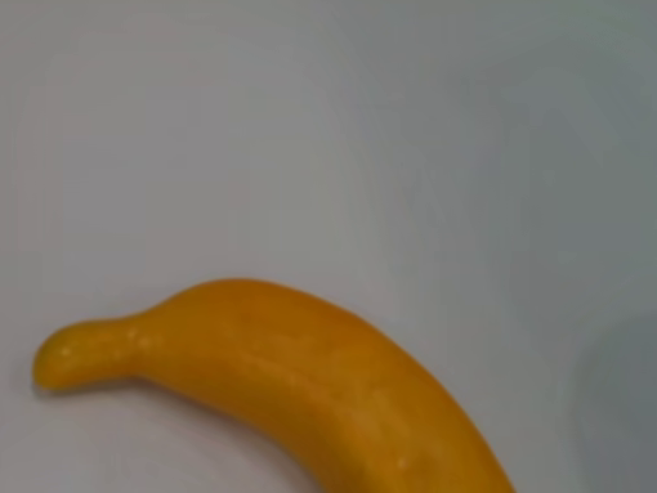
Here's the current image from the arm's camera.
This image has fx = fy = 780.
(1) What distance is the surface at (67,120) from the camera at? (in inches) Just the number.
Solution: 9.9
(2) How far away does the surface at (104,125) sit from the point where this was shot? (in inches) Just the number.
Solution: 10.0
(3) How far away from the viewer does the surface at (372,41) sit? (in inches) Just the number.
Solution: 12.1
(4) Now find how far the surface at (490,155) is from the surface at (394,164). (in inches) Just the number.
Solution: 1.5
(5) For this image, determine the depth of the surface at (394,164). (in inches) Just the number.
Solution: 10.7
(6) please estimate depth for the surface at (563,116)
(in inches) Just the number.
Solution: 12.2
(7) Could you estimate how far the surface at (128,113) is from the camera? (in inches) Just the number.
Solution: 10.2
